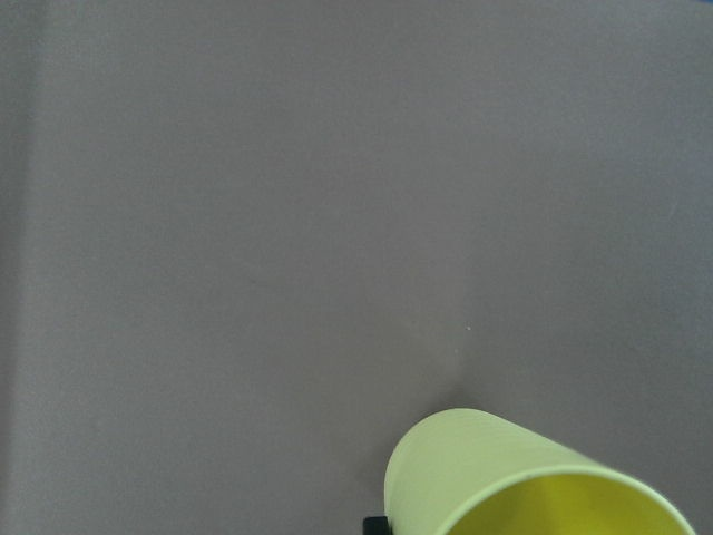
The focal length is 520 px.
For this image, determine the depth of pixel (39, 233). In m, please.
0.191 m

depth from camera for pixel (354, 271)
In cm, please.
20.0 cm

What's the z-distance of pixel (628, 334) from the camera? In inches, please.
8.2 in

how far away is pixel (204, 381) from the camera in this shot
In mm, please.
193 mm

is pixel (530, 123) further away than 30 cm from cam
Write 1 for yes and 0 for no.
0

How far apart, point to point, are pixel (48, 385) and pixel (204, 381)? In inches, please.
2.2 in

